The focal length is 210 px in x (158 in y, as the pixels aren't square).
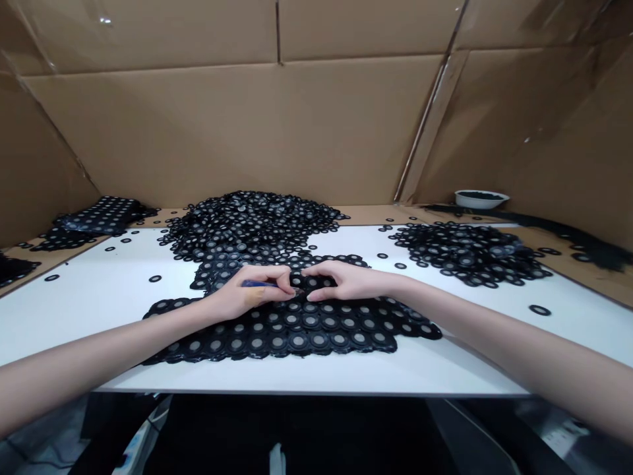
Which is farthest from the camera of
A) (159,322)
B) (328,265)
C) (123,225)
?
(123,225)

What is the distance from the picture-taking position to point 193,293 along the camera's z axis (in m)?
0.285

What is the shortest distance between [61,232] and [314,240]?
1.993ft

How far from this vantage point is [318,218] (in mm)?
538

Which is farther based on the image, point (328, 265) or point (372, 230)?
point (372, 230)

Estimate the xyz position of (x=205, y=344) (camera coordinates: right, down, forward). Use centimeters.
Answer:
(-12.2, 15.6, 21.2)

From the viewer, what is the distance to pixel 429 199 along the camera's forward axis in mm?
691

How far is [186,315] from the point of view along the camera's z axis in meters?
0.195

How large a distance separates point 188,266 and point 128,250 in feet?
0.572

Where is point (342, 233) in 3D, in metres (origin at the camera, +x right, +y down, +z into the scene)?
(0.058, -0.012, 0.505)

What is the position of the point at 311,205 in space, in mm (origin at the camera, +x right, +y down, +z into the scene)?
(-17, -119, 579)

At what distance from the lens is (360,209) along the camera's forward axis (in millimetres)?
676

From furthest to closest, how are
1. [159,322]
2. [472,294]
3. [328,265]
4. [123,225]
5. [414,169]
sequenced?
[414,169] → [123,225] → [472,294] → [328,265] → [159,322]

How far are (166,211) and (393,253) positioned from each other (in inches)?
26.02

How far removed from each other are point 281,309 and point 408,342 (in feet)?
0.492

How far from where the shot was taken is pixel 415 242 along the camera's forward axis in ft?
1.491

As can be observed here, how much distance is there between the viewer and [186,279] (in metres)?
0.315

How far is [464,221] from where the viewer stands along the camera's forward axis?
59.3cm

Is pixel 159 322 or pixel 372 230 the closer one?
pixel 159 322

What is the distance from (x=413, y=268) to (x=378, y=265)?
0.056 m

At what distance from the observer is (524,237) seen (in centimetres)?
49.5

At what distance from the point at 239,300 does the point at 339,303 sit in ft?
0.439

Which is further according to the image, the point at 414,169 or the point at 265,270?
the point at 414,169
